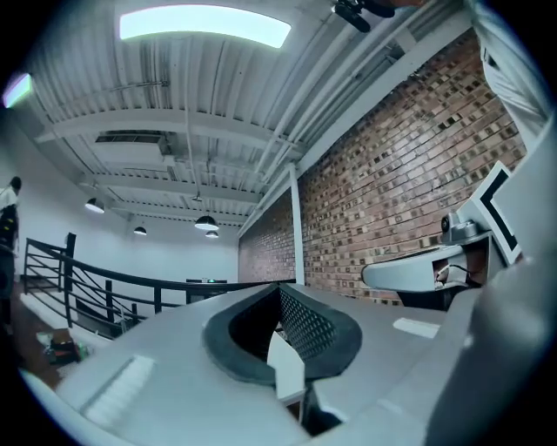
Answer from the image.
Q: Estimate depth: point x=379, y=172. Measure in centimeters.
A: Depth: 83.1 centimeters.
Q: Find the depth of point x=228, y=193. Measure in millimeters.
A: The camera is 3197 millimeters from point x=228, y=193.
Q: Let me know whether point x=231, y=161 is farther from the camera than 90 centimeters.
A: yep
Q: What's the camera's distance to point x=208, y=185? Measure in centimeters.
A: Somewhere near 299.3 centimeters.
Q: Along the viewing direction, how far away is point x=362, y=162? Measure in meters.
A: It's roughly 0.974 meters from the lens.
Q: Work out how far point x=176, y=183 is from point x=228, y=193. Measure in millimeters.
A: Close to 1326 millimeters.
